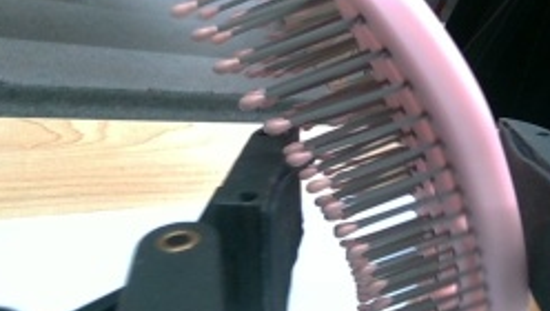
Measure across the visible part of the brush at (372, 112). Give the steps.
Real size ≈ 3.5 cm
Endpoints: (288, 161), (461, 62)
Apparent size = sqrt((461 - 288)^2 + (161 - 62)^2) = 199 px
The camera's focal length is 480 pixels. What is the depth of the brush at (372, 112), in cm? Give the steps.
Distance = focal length * real size / apparent size = 480 * 3.5 / 199 = 8.4 cm
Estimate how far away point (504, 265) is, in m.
0.084
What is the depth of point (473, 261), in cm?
8.4
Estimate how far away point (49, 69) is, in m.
1.226
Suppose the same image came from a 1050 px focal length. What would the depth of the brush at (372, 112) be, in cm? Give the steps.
Distance = focal length * real size / apparent size = 1050 * 3.5 / 199 = 18.5 cm
